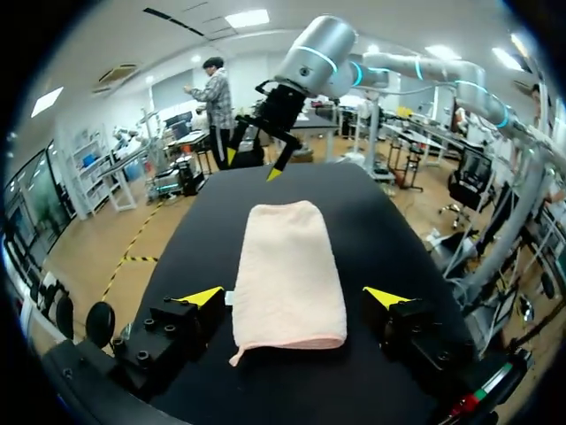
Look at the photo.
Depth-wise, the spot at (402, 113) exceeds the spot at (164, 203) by 1.310 metres.
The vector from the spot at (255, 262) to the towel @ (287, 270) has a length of 0.072 metres.
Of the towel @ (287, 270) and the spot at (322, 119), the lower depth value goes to the towel @ (287, 270).
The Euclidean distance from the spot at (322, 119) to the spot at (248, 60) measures 3.010 metres.
